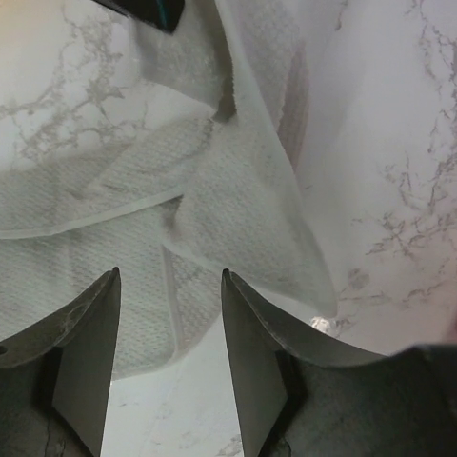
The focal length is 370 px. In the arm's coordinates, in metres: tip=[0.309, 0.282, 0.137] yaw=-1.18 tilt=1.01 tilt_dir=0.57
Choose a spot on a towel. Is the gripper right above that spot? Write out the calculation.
Towel: at (193, 200)
Spot straight below the gripper: (214, 278)
Offset right in the image: about -0.009 m
Offset up in the image: about 0.050 m
Image right, in the arm's axes = (cos(yaw), sin(yaw)) = (cos(-1.18), sin(-1.18)) = (0.381, -0.925)
Image up, in the arm's axes = (-sin(yaw), cos(yaw)) = (0.925, 0.381)
Move = offset right * image right + offset up * image up = -0.009 * (0.381, -0.925) + 0.050 * (0.925, 0.381) = (0.043, 0.027) m
New position = tip + move = (0.309, 0.282) + (0.043, 0.027) = (0.352, 0.309) m
Distance to move = sqrt(0.043^2 + 0.027^2) = 0.051 m
Lined up (within 0.02 m)? 0.051 >= 0.02, so no
